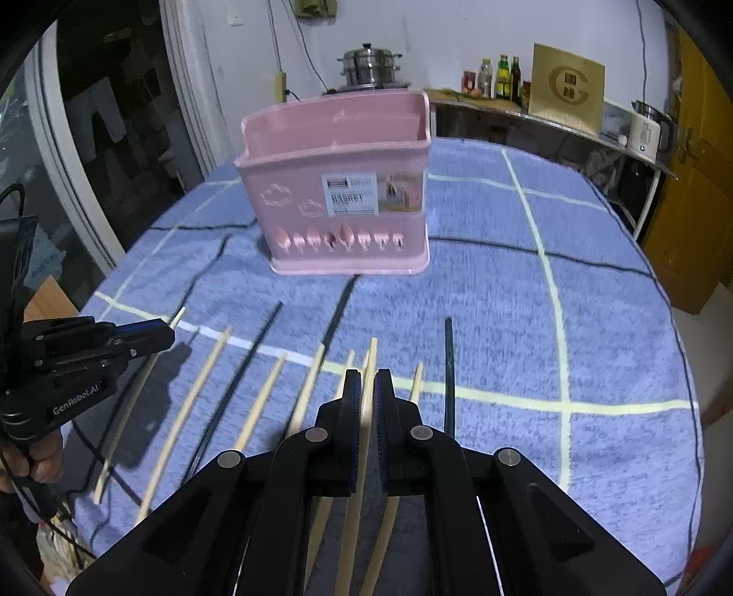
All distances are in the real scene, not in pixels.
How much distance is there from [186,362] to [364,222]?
0.18 meters

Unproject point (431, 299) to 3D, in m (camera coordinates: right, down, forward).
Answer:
(0.050, -0.006, 0.208)

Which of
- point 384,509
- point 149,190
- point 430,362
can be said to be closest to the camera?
point 384,509

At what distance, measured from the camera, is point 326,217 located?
20.7 centimetres

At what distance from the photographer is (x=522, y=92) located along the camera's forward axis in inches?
34.72

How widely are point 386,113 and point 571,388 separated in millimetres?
267

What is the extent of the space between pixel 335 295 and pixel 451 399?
0.12 m

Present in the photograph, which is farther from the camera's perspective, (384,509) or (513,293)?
(513,293)

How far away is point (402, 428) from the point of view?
0.266ft

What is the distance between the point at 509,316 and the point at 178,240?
407 mm

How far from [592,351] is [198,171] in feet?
6.55

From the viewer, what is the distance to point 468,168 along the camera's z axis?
370mm

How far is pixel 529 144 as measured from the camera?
102.2 centimetres

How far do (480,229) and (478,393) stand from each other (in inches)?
6.98

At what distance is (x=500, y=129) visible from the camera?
104.5 cm

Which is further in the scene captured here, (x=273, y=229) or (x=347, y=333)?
(x=273, y=229)

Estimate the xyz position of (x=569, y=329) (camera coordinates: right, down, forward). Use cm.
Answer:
(15.6, 1.6, 17.3)

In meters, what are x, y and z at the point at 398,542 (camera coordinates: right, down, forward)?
(0.017, 0.120, 0.106)

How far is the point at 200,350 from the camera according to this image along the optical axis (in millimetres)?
202

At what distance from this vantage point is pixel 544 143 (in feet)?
3.31

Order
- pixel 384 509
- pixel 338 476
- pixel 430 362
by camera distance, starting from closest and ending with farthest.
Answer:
1. pixel 338 476
2. pixel 384 509
3. pixel 430 362

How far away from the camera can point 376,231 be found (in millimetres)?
212

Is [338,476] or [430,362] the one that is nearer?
[338,476]
